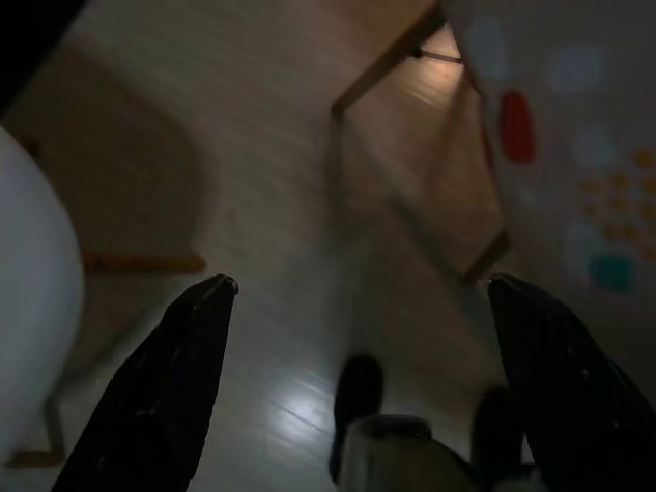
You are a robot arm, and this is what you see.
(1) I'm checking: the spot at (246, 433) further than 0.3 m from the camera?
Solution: Yep
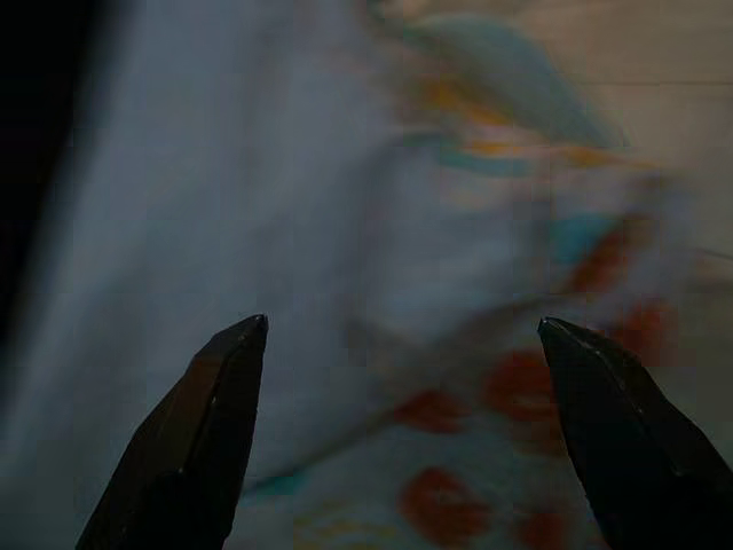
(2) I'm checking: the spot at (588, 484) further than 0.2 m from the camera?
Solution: Nope
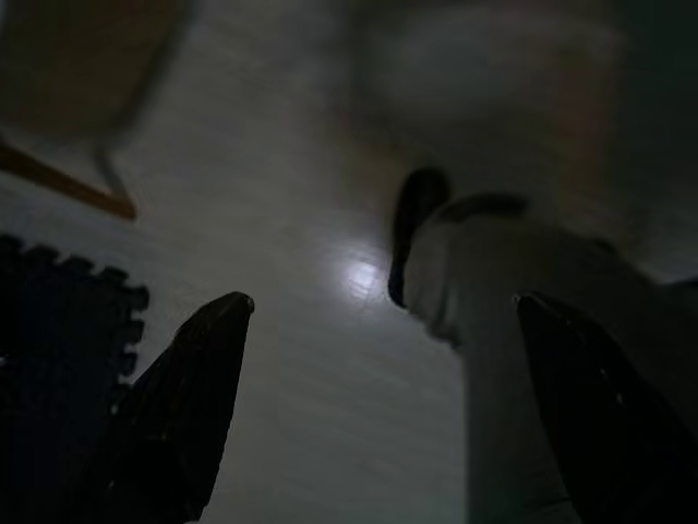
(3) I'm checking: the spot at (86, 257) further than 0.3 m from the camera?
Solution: Yep
